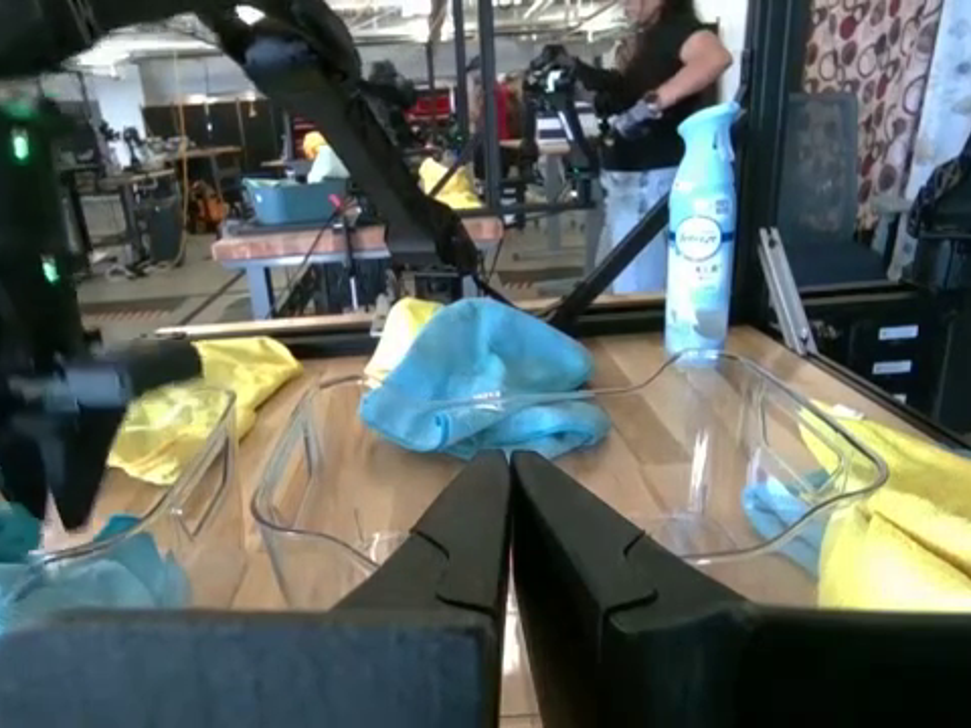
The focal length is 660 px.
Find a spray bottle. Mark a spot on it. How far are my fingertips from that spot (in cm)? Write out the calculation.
Where the fingertips would meet: at (515, 484), depth ≈ 11.0 cm
Spray bottle: at (702, 195), depth ≈ 59.6 cm
Forward = object depth − fingertip depth = 59.6 − 11.0 = 48.6 cm
Right of the fingertips ≈ 21.7 cm
Down from the fingertips ≈ -17.9 cm
Straight-line distance = √(forward² + right² + down²) = √(48.6² + 21.7² + (-17.9)²) = 56.2 cm
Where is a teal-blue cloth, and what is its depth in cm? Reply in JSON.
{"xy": [486, 350], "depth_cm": 57.3}
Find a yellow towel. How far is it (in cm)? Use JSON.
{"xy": [249, 365], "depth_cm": 68.4}
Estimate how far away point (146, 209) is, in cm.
415.0
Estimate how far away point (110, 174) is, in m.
4.065
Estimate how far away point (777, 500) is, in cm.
38.4
